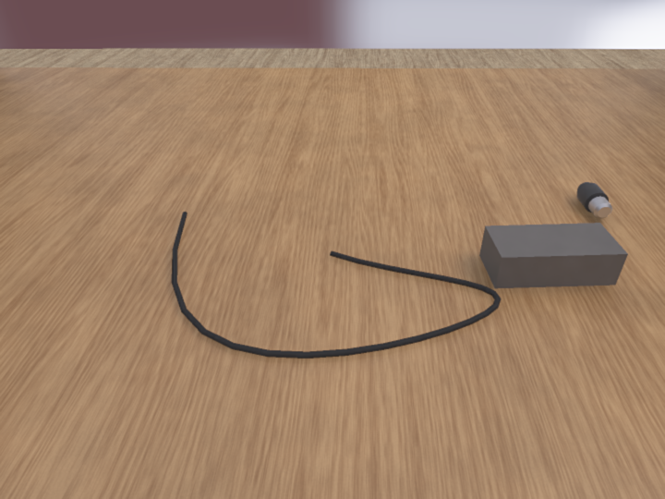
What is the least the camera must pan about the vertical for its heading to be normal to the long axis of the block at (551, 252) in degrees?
2
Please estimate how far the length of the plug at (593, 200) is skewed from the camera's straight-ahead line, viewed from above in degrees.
2
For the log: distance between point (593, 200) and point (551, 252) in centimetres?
11
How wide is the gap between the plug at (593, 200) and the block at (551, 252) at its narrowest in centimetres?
4
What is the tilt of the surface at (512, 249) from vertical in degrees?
90
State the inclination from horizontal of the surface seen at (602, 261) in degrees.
90
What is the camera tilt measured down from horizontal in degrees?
35
